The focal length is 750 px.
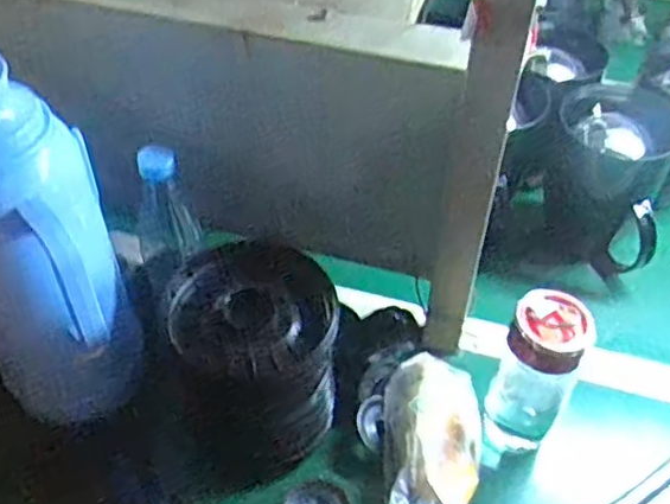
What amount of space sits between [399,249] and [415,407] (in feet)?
0.530

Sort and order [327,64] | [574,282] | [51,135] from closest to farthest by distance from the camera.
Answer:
[51,135]
[327,64]
[574,282]

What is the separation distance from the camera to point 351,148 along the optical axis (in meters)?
0.696

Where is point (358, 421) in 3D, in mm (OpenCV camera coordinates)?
(23, 162, 711)

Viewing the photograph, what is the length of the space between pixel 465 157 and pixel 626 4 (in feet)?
2.532

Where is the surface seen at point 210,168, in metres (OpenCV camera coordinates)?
(-0.130, -0.087, 0.782)

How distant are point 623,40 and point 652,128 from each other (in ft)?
1.251

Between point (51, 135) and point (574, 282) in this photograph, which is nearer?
point (51, 135)

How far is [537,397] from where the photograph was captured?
713 millimetres

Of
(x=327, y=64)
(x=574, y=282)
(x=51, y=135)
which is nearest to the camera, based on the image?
(x=51, y=135)

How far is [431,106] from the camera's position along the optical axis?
0.611 meters

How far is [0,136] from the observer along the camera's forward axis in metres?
0.532

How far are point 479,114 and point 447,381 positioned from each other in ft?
0.918

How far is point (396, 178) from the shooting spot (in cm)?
68.9

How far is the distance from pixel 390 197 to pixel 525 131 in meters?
0.257

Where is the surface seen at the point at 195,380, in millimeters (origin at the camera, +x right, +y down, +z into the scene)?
(-129, 118, 690)

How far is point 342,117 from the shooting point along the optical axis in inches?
26.57

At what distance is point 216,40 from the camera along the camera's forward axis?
26.39 inches

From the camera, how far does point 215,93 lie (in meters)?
0.711

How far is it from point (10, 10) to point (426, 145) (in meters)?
0.410

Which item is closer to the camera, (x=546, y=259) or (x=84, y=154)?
(x=84, y=154)

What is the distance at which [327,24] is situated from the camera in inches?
25.19
